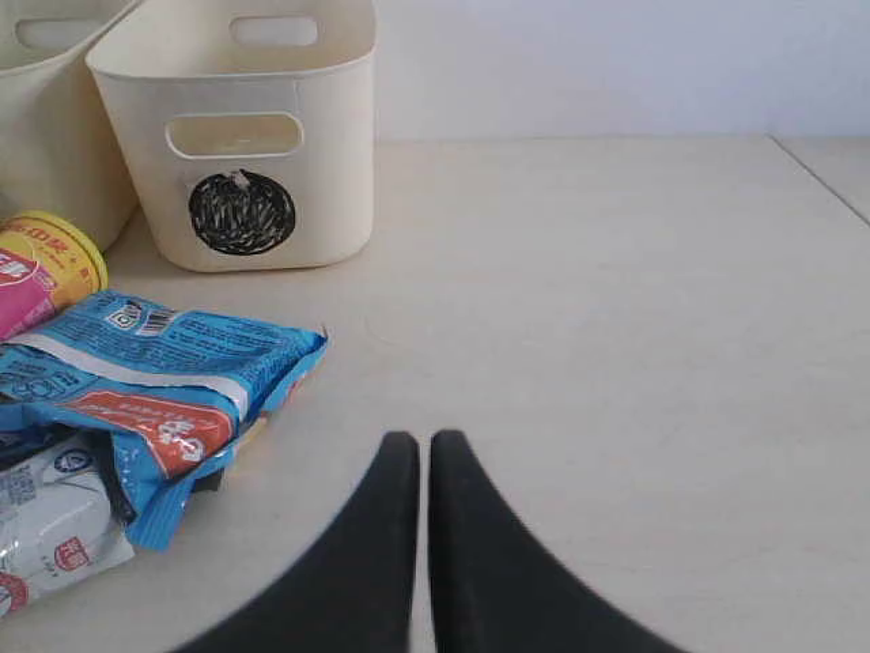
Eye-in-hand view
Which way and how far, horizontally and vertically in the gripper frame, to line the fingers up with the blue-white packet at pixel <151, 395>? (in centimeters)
12.6 centimeters left, then 7.7 centimeters down
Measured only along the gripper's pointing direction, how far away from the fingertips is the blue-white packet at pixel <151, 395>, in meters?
about 0.174 meters
